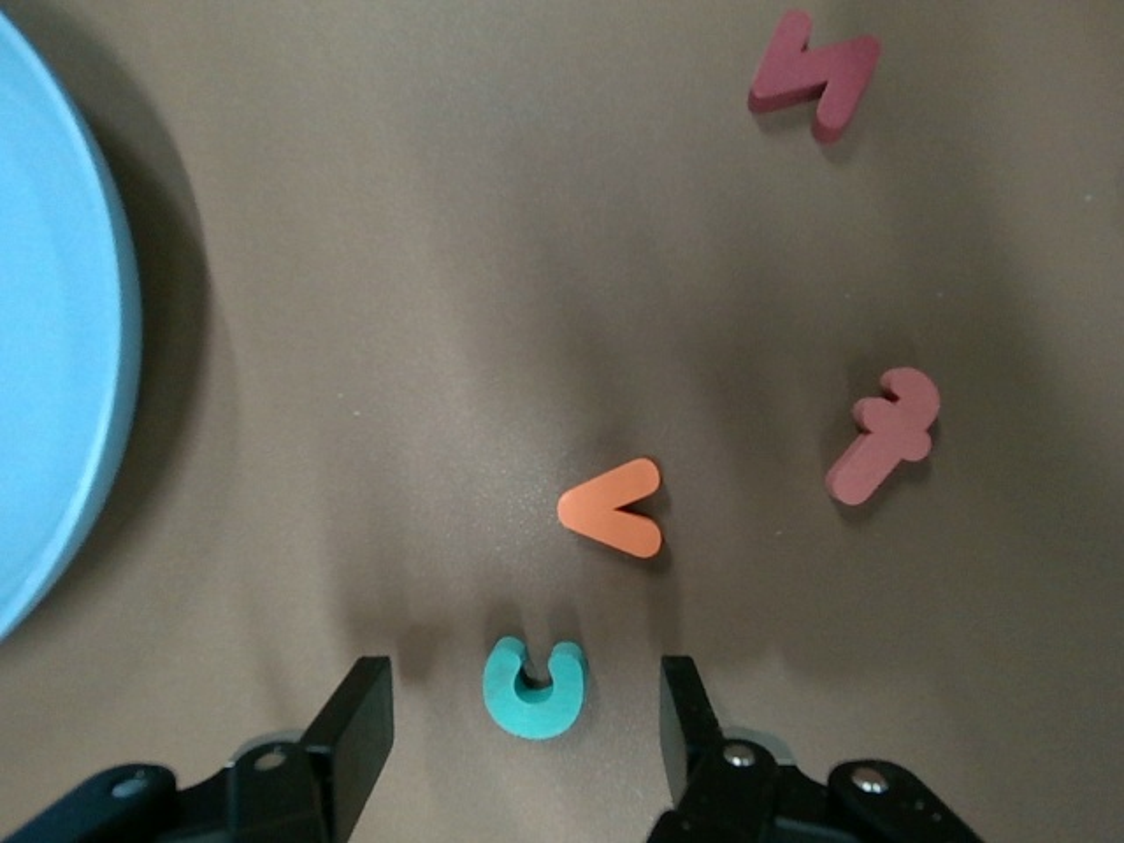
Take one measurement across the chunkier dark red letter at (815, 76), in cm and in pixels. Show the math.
True size ≈ 2.4 cm
Edge pixels: (765, 55), (862, 96)
Apparent size = √((862 - 765)² + (96 - 55)²) = 105 px
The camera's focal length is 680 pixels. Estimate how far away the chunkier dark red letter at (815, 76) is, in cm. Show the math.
Distance = focal length · true size / apparent size = 680 · 2.4 / 105 = 15.5 cm
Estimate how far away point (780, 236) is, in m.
0.162
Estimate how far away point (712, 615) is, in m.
0.162
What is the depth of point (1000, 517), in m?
0.155
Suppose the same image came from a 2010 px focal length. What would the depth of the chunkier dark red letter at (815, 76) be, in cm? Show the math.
Distance = focal length · true size / apparent size = 2010 · 2.4 / 105 = 45.9 cm
